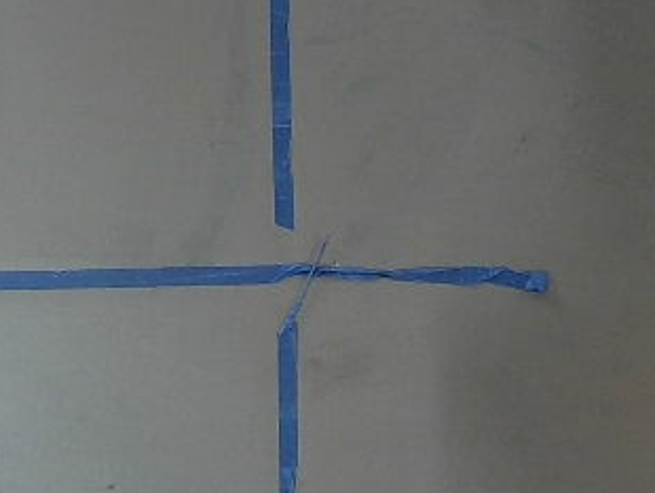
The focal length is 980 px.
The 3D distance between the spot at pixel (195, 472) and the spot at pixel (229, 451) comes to 2.1 cm.
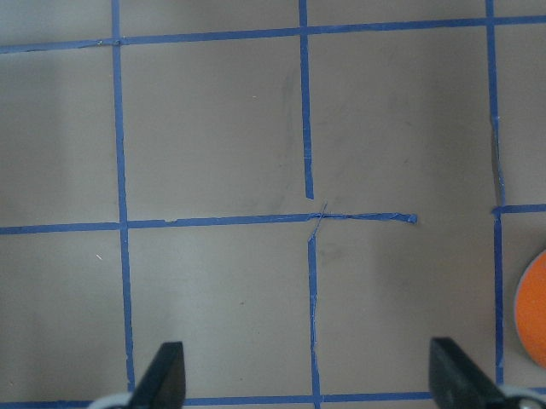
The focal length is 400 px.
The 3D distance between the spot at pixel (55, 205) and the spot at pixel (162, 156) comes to 15.6 cm.
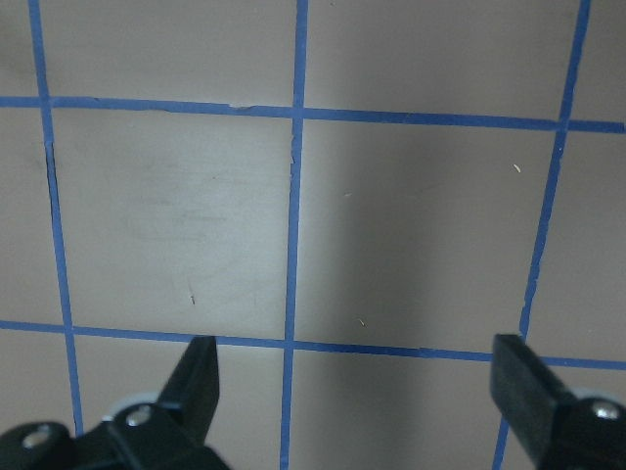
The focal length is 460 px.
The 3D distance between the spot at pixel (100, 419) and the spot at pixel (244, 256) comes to 26.5 cm.
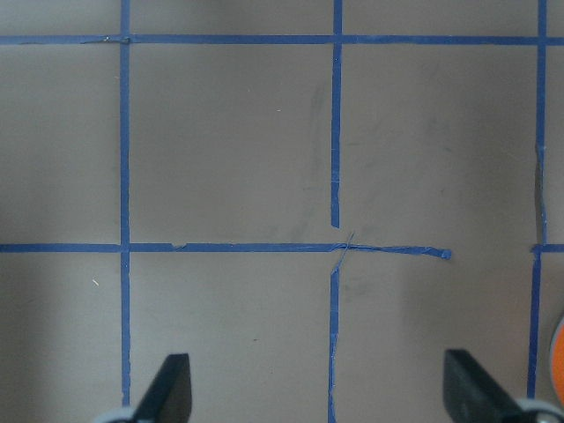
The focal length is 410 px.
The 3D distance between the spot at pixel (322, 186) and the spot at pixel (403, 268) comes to 13.4 cm.
